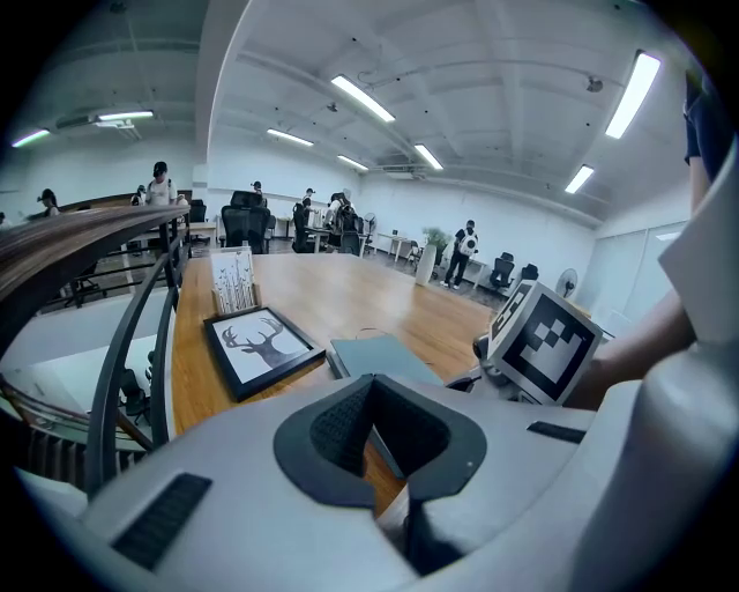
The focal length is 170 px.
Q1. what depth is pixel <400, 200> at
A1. 580cm

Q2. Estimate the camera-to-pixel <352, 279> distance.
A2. 73cm

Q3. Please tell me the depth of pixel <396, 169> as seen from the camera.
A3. 532cm

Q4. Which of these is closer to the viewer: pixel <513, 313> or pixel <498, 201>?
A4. pixel <513, 313>

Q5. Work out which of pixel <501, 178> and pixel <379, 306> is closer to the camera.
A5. pixel <379, 306>

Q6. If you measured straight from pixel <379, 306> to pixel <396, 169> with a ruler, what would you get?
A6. 654cm

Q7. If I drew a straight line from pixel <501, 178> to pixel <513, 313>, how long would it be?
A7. 610cm

